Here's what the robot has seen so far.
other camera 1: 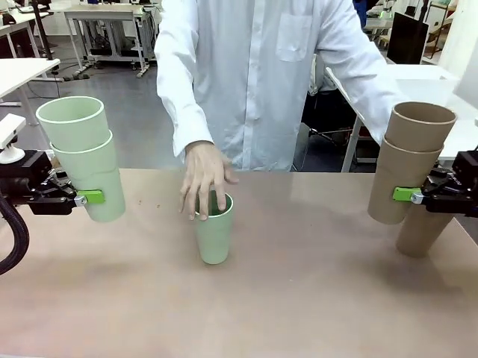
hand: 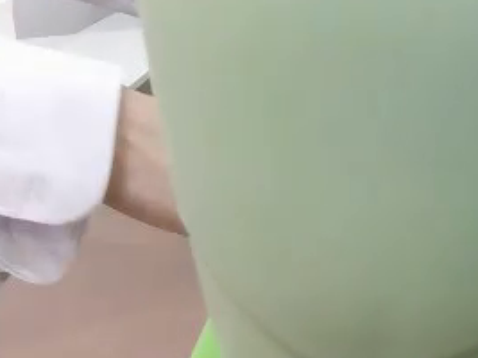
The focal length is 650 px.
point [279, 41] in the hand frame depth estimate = 61mm
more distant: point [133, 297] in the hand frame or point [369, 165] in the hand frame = point [133, 297] in the hand frame
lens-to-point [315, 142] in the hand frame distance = 65mm
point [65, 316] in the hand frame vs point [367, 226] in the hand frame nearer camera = point [367, 226] in the hand frame
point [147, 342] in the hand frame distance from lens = 528mm
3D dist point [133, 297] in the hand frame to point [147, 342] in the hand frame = 68mm
